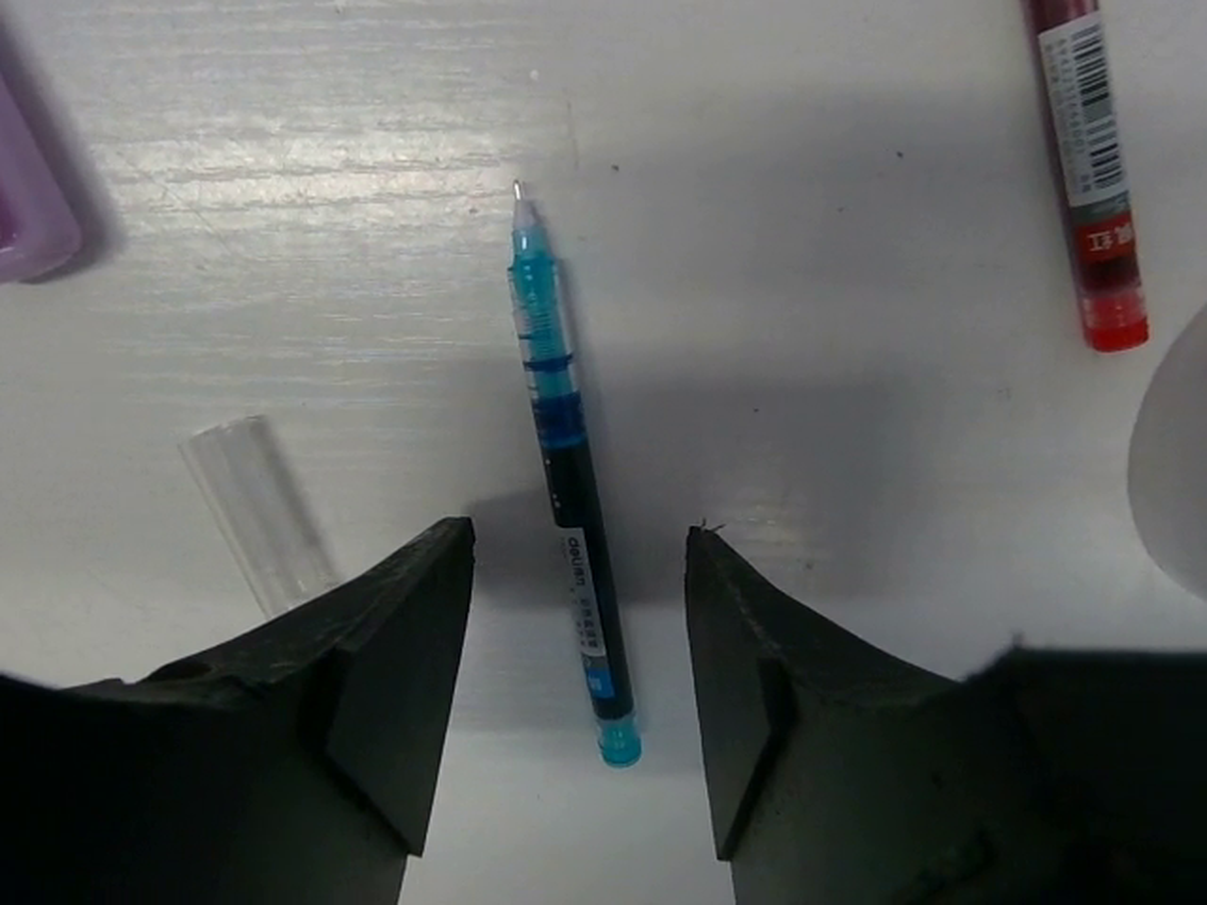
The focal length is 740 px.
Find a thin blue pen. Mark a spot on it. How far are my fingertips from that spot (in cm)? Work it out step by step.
Where the fingertips would meet: pixel (573, 542), depth ≈ 14.9 cm
Thin blue pen: pixel (547, 349), depth ≈ 13.5 cm
Forward = object depth − fingertip depth = 13.5 − 14.9 = -1.4 cm
Right of the fingertips ≈ -0.4 cm
Down from the fingertips ≈ -3.7 cm
Total distance = √(forward² + right² + down²) = √((-1.4)² + (-0.4)² + (-3.7)²) = 4.0 cm
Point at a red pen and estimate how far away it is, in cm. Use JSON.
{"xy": [1066, 27], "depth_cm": 12.0}
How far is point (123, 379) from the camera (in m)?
0.142
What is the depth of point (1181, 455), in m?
0.138
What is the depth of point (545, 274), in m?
0.132
